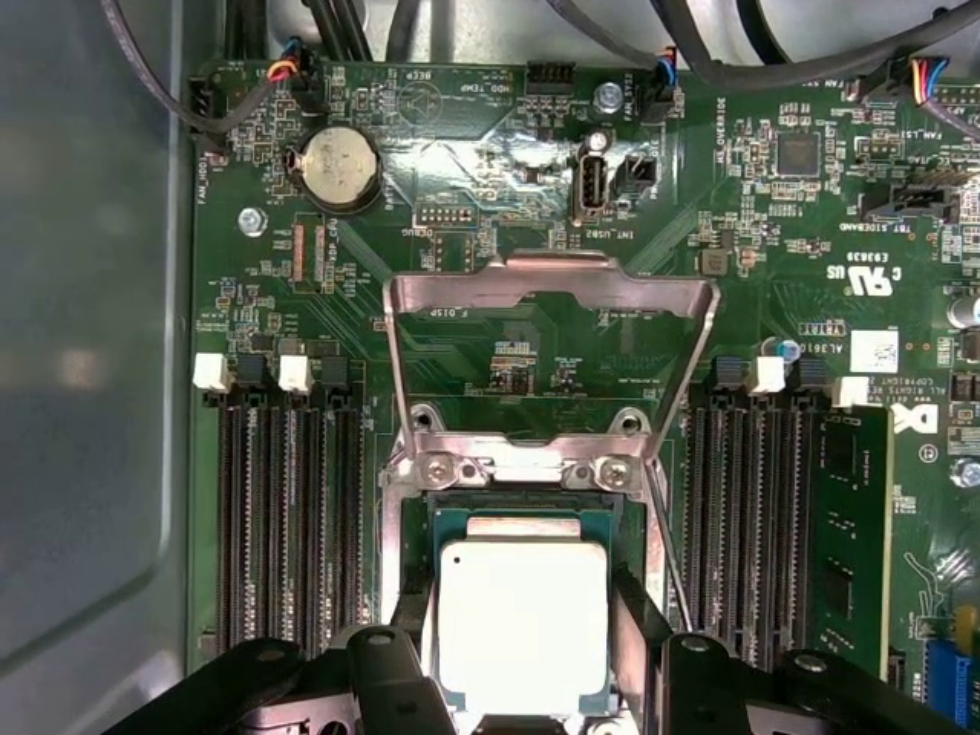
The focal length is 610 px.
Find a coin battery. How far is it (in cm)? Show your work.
Position in the image: (340, 164)
Edge pixels: (306, 135), (372, 201)
Apparent span = √((372 − 306)² + (201 − 135)²) = 93 px
Real span ≈ 2.4 cm
Depth = focal length × real span ÷ apparent span = 610 × 2.4 ÷ 93 = 15.7 cm
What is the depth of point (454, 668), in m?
0.153
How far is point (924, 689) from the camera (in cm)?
16.5
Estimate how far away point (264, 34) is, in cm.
17.7
